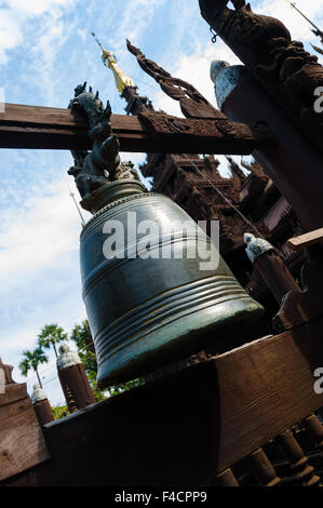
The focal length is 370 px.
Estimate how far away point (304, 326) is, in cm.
196.3
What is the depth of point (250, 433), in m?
1.82
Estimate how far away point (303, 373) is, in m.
1.92
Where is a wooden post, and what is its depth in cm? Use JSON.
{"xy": [73, 379], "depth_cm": 347.5}
